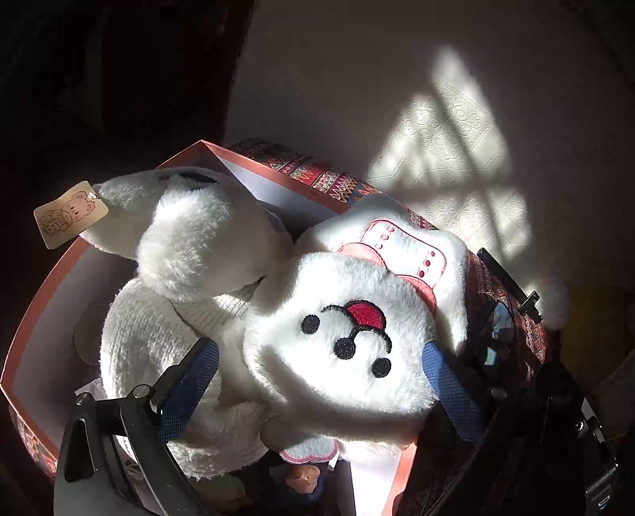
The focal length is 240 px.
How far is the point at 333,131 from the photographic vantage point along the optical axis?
52.9cm

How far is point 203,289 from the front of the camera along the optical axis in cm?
11.1

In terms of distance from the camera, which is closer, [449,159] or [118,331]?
[118,331]

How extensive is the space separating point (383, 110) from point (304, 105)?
19.0cm

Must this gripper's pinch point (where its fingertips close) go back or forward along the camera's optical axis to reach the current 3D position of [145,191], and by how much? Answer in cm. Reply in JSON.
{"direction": "back", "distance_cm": 2.6}

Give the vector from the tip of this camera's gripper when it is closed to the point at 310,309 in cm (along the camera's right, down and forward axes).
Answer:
(-0.3, -1.2, 0.3)

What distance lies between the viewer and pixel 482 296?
444 millimetres

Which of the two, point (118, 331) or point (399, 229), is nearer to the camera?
point (118, 331)

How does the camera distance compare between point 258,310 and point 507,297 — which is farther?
point 507,297

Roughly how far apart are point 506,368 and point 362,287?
43.4 centimetres

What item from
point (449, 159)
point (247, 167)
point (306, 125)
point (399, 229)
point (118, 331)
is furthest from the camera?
point (306, 125)

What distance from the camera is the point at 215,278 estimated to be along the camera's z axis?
0.114m

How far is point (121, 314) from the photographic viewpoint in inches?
4.04

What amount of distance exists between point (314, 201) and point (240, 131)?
55.1 centimetres

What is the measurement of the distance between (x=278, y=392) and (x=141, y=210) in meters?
0.123

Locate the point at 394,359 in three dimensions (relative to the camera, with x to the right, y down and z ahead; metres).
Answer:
(0.040, 0.048, 0.117)

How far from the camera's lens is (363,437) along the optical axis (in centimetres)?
11.1

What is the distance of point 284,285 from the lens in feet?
0.471

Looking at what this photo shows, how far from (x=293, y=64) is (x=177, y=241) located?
1.878 feet

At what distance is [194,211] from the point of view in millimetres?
107

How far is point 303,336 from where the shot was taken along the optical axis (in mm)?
127

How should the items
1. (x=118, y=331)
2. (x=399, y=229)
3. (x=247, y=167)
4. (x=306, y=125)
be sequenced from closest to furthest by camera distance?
(x=118, y=331), (x=399, y=229), (x=247, y=167), (x=306, y=125)

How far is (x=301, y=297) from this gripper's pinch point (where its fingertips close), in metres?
0.022

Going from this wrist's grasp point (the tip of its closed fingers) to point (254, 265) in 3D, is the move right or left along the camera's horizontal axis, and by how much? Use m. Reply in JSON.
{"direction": "left", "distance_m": 0.035}

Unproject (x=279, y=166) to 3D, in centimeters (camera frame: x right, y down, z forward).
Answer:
(-7.3, -20.1, 45.1)

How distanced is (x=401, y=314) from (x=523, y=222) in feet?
2.029

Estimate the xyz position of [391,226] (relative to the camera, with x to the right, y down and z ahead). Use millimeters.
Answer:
(55, -31, 173)
